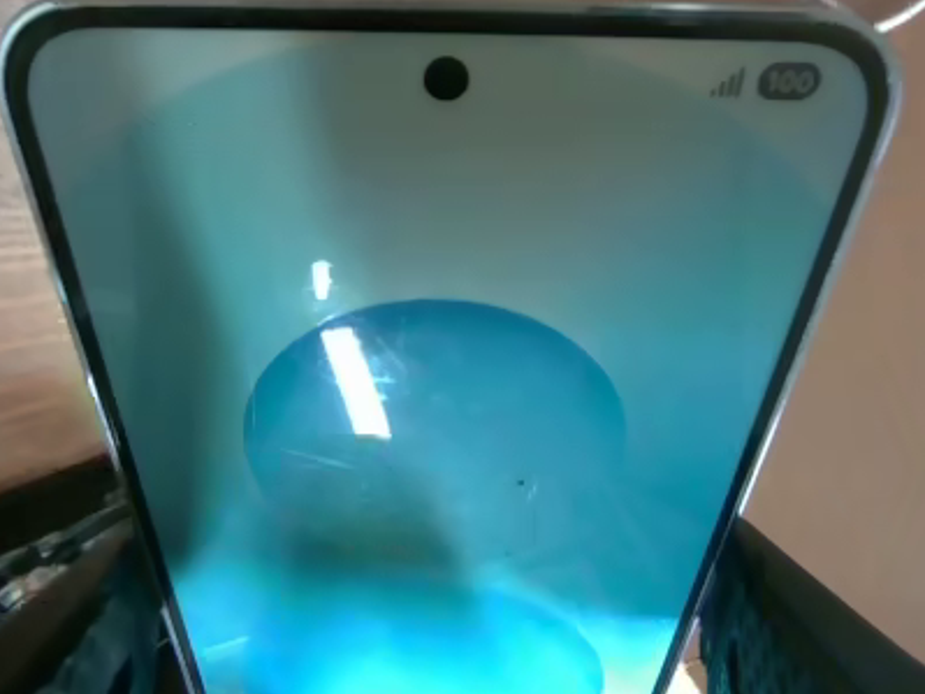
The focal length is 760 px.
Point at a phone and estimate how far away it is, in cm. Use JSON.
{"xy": [446, 212], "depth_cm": 6.7}
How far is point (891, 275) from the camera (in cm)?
67.1
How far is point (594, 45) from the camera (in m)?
0.060
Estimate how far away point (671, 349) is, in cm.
7.3
